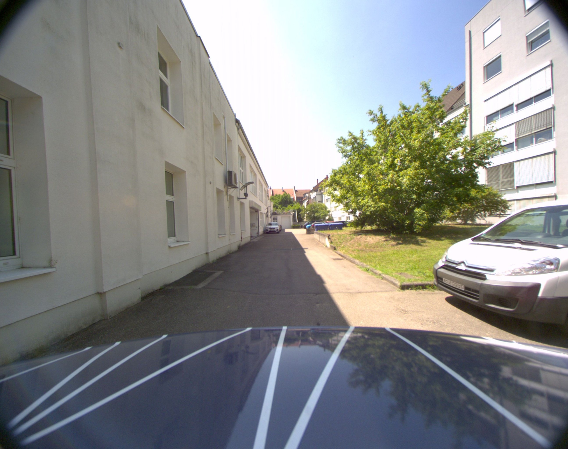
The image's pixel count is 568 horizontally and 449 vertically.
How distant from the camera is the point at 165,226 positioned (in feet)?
17.1

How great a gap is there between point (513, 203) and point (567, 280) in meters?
20.8

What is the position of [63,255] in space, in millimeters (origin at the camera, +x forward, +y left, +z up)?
(2838, 3158, -402)

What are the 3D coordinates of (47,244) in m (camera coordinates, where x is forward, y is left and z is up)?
(2.65, 3.17, -0.24)

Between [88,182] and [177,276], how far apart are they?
11.1 ft

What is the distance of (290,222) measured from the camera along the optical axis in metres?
54.8

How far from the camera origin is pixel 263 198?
30432 mm

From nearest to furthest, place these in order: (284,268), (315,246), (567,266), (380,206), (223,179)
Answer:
1. (567,266)
2. (284,268)
3. (380,206)
4. (223,179)
5. (315,246)

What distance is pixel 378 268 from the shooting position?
22.2ft

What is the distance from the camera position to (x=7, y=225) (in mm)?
2569

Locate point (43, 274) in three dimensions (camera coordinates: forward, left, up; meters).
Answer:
(2.59, 3.14, -0.62)

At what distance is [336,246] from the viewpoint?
11.3 meters

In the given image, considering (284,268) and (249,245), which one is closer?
(284,268)

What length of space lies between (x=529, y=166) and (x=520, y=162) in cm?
64

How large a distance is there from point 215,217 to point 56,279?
20.8 feet

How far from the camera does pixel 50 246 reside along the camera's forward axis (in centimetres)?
270

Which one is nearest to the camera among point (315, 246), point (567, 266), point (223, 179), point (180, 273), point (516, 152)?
point (567, 266)

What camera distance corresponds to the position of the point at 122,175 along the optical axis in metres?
3.79

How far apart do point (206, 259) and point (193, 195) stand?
2.51 m

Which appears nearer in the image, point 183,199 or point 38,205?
point 38,205

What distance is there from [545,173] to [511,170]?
217 cm

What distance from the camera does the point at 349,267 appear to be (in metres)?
7.75

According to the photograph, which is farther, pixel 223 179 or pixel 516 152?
pixel 516 152
